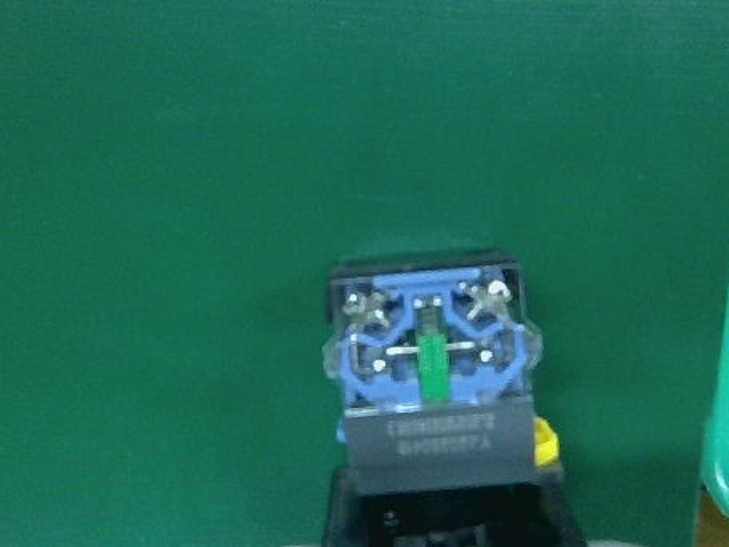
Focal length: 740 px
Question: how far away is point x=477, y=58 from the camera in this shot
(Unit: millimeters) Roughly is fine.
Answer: The camera is 141mm from point x=477, y=58.

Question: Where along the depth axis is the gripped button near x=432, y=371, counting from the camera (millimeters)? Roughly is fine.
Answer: It's about 136mm away.

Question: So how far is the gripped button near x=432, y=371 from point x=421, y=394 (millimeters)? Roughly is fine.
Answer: About 5mm, straight-line.

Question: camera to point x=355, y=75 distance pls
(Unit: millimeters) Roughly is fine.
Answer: 141mm or so.

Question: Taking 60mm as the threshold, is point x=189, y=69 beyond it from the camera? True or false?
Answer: true

